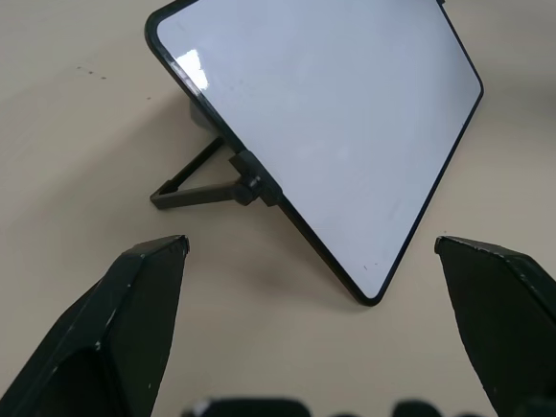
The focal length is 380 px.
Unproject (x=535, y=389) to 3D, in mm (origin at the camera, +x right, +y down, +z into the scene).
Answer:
(44, 31, 63)

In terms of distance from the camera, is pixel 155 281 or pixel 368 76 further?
pixel 368 76

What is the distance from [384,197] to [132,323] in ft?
0.674

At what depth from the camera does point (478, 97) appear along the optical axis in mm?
349

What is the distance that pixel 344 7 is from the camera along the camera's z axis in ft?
0.804

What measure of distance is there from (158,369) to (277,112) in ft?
0.514

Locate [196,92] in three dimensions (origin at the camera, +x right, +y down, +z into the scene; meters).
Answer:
(-0.039, -0.055, 0.180)

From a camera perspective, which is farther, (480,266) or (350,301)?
(350,301)

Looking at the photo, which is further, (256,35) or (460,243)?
(256,35)

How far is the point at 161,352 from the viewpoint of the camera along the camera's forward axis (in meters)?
0.079

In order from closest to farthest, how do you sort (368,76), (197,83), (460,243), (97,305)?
(97,305) < (460,243) < (197,83) < (368,76)

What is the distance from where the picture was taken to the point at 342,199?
8.81 inches

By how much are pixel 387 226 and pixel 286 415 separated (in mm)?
203

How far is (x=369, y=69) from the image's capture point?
0.253 meters

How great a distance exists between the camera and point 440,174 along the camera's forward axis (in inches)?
11.60

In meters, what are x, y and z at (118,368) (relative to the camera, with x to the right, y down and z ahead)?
(-0.026, 0.026, 0.061)

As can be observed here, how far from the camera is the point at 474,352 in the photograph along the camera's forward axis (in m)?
0.081

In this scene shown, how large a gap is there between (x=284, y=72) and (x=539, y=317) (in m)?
0.181

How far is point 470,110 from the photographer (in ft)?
1.097

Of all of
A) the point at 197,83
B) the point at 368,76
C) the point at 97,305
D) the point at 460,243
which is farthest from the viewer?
the point at 368,76

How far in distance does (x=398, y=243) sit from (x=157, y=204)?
0.161m

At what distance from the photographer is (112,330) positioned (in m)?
0.060

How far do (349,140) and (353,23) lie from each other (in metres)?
0.080
